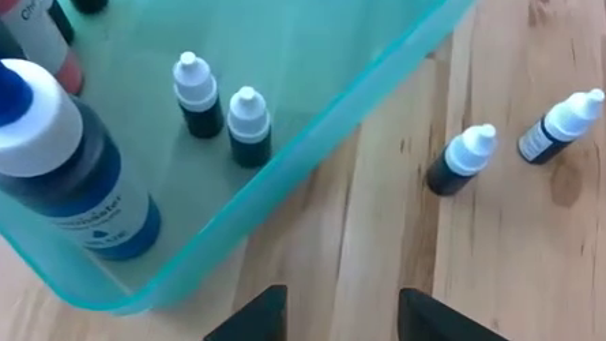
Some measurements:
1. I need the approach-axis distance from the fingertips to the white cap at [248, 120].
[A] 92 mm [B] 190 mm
A
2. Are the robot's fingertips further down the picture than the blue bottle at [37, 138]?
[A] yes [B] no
A
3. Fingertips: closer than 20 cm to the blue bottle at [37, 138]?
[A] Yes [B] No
A
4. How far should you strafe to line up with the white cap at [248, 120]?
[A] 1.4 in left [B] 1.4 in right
A
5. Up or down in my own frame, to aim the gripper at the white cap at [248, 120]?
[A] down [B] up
B
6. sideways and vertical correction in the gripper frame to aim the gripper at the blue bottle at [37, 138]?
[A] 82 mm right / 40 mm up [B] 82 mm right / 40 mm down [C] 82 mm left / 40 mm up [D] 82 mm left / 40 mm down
C
